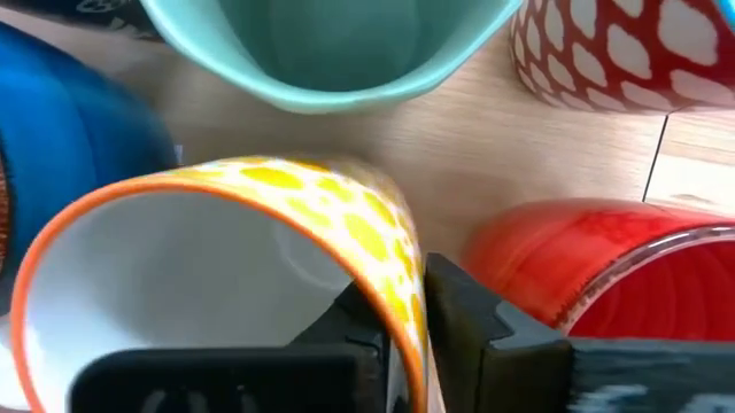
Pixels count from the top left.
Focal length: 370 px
* **fingertip-to-dotted mug at (634, 56) displacement:** Right by 5.6 cm, then up by 5.9 cm, then forward by 0.7 cm
* **fingertip-to-red mug at (613, 267) displacement:** Right by 4.0 cm, then up by 1.6 cm, then back by 2.6 cm
